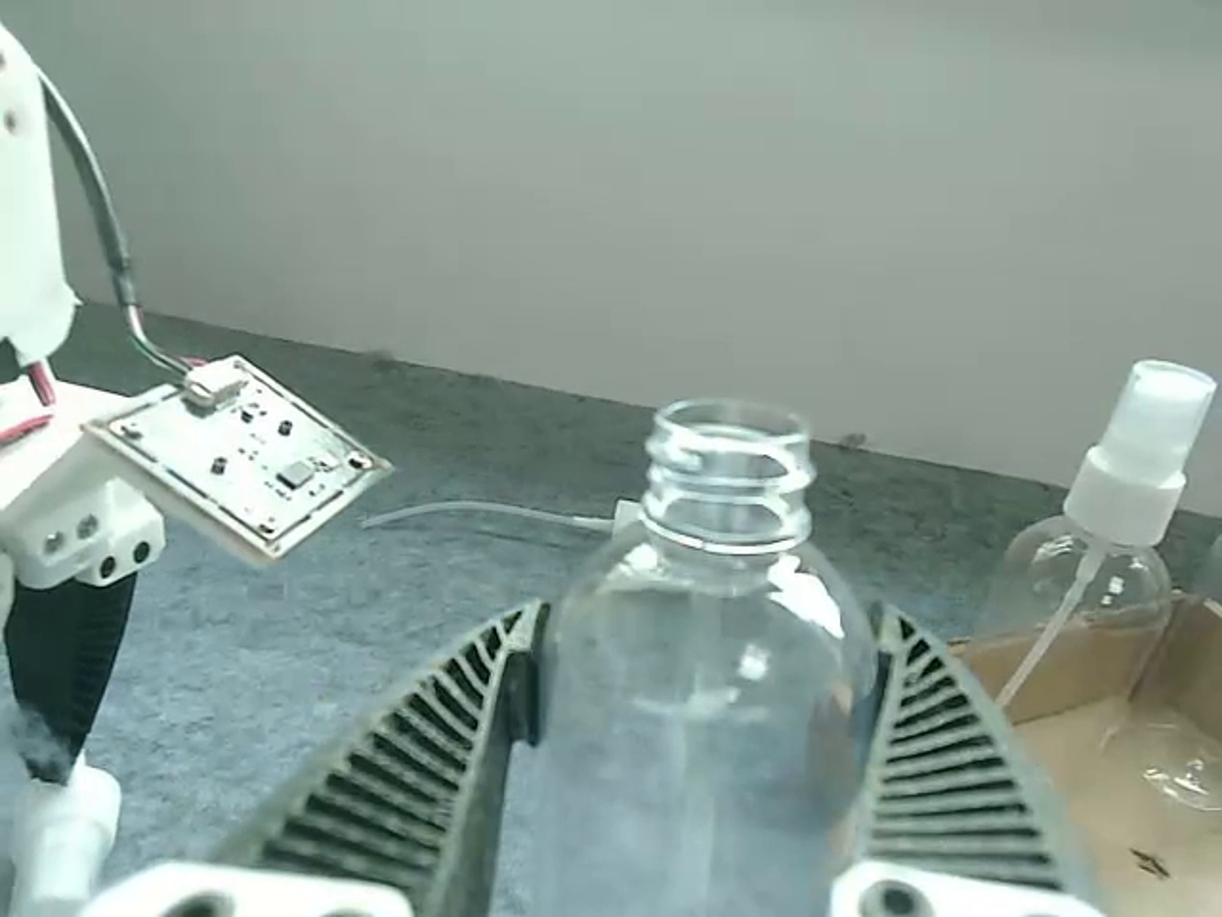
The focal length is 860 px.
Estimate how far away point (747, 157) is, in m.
0.409
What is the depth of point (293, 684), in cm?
28.1
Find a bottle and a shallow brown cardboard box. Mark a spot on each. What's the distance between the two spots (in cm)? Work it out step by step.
Bottle: at (711, 660), depth ~ 10.6 cm
Shallow brown cardboard box: at (1138, 860), depth ~ 25.0 cm
Offset across the image ~ 16.5 cm
Depth offset = 25.0 - 10.6 = 14.4 cm
Distance = sqrt(offset across the image**2 + depth offset**2) = sqrt(16.5**2 + 14.4**2) = 21.9 cm
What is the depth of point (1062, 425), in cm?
43.2
